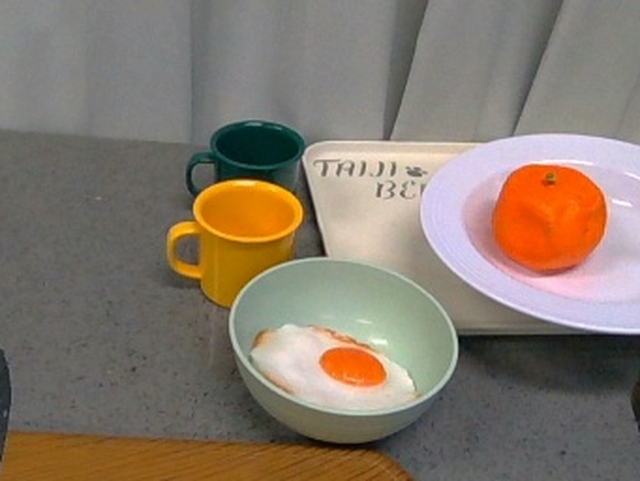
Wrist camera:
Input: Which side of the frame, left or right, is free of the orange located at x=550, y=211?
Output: Left
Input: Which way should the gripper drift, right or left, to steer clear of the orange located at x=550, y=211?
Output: Left
